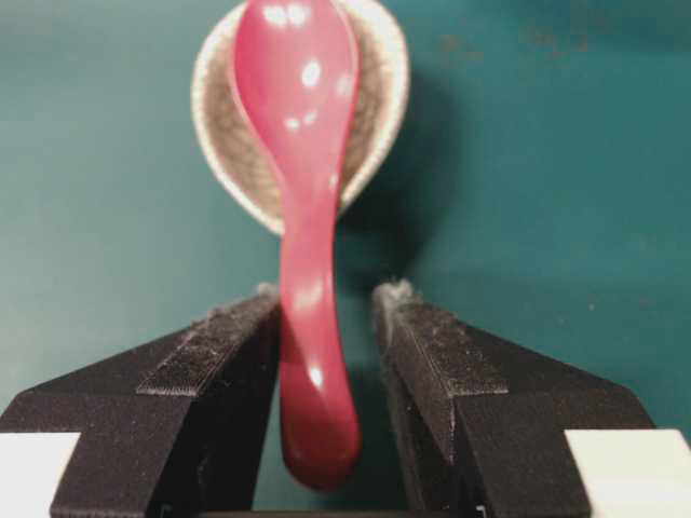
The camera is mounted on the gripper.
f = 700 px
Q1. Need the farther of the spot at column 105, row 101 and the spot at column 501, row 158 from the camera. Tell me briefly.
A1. The spot at column 105, row 101 is the farther one.

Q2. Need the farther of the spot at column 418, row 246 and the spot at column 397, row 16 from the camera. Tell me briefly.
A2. The spot at column 397, row 16 is the farther one.

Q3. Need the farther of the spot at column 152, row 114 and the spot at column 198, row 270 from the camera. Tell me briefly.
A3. The spot at column 152, row 114 is the farther one.

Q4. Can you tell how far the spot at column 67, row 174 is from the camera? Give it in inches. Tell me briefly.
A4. Estimated at 9.3 in.

